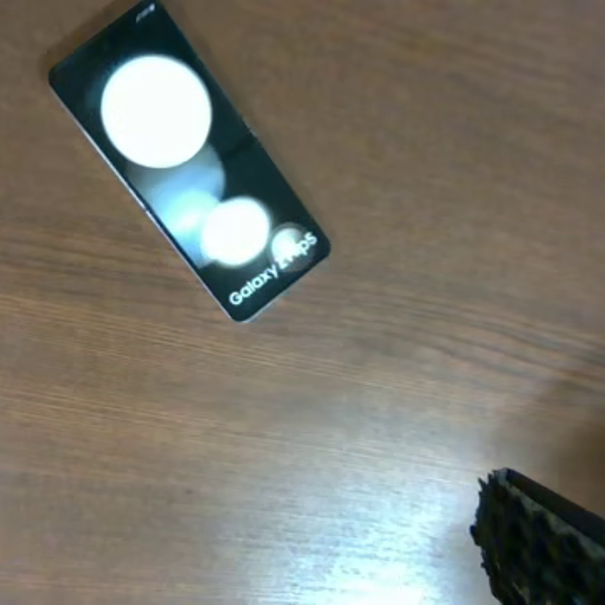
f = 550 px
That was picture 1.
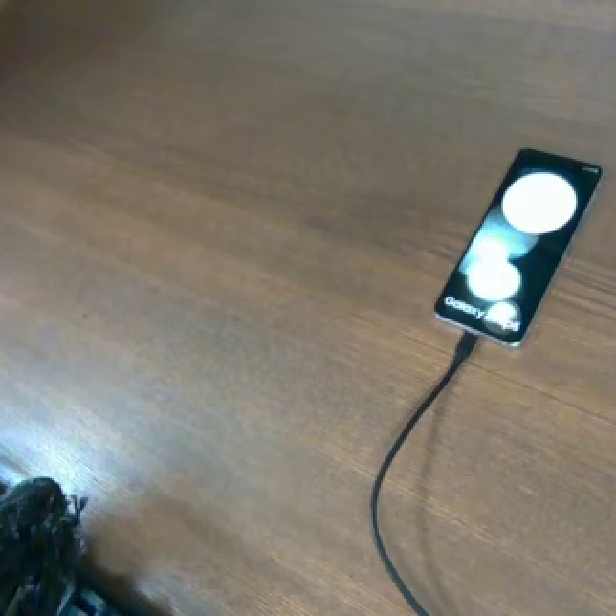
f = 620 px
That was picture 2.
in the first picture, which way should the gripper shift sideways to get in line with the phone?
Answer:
Left
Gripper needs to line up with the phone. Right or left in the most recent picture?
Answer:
Right
